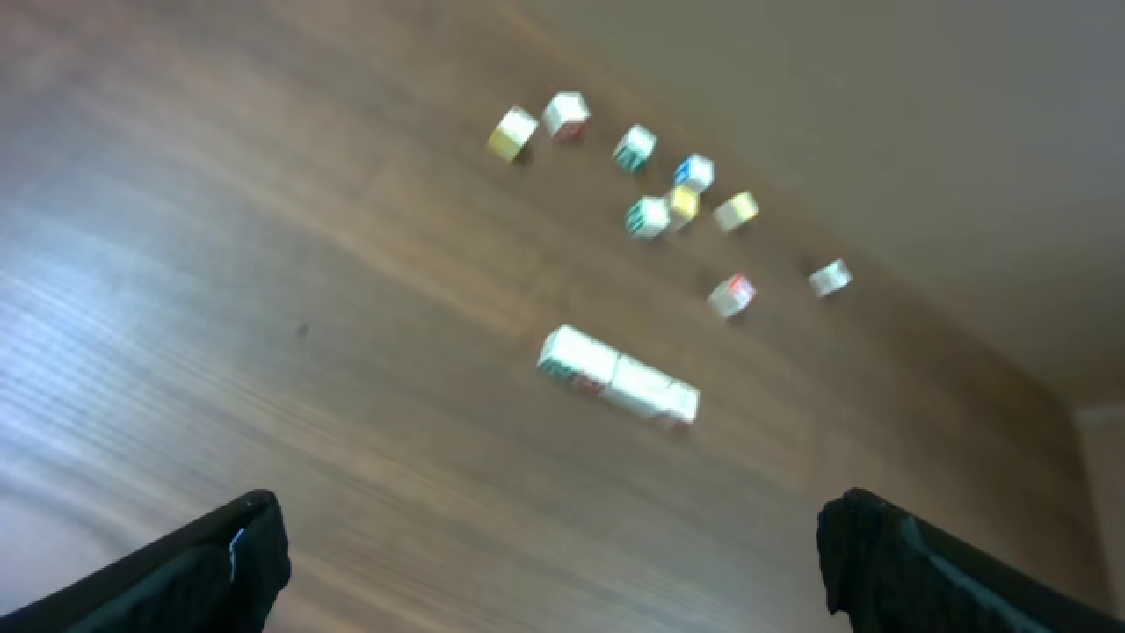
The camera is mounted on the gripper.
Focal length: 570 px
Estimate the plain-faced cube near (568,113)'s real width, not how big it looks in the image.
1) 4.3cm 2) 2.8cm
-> 1
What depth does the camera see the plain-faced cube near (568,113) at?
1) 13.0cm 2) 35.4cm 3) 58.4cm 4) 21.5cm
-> 3
